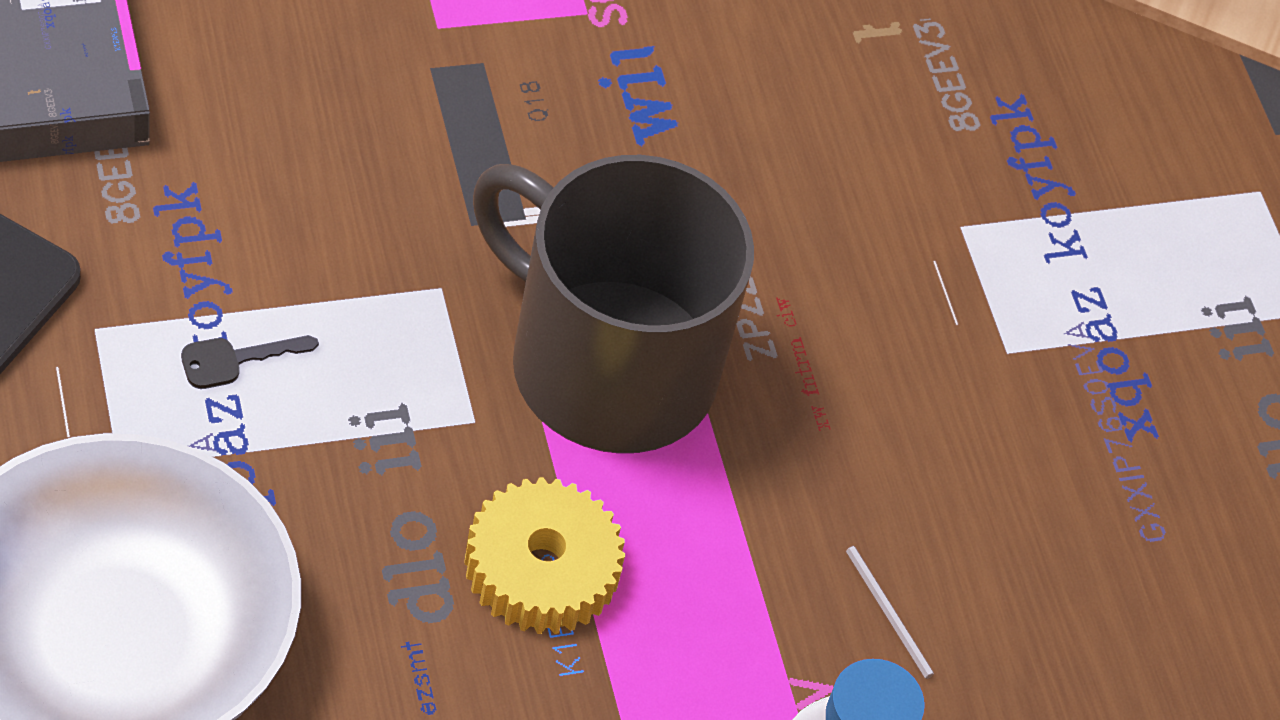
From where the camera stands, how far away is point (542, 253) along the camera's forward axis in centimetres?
110.5

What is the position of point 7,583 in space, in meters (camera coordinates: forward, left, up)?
(1.082, 0.231, -0.082)

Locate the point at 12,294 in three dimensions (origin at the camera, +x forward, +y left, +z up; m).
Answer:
(1.153, 0.244, 0.025)

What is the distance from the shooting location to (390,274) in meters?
1.193

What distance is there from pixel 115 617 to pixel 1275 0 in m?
0.599

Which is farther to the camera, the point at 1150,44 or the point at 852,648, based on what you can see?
the point at 1150,44

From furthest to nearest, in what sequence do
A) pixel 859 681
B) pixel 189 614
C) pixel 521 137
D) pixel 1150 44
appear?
pixel 1150 44
pixel 521 137
pixel 189 614
pixel 859 681

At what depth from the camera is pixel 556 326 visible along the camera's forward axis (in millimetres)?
1113

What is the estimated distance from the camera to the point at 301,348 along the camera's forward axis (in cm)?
116.4

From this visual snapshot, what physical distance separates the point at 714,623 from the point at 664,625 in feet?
0.063

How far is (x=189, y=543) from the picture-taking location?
3.614ft

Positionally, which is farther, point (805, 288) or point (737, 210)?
point (805, 288)

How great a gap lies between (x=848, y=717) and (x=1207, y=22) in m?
0.497

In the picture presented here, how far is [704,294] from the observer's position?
117.9 cm

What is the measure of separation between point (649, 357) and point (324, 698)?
0.570ft

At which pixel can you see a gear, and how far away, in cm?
(533, 578), 110.5 cm

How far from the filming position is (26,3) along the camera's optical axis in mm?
1218

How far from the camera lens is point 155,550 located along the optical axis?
1102 millimetres
